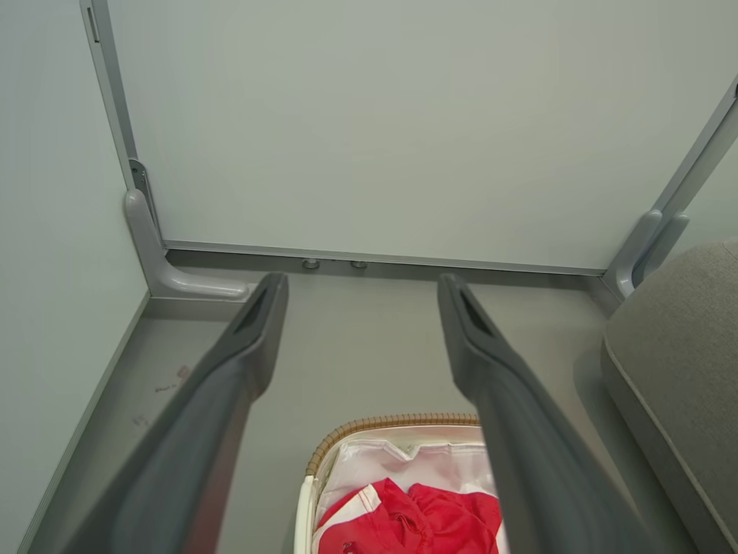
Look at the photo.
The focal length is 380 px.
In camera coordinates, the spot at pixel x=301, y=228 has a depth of 695 mm.
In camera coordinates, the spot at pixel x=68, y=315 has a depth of 379 mm.
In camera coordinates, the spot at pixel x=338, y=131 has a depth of 584 mm.
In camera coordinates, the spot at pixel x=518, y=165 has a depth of 658 mm.
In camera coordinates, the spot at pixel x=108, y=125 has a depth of 422 mm.
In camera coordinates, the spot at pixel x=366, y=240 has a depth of 728 mm.
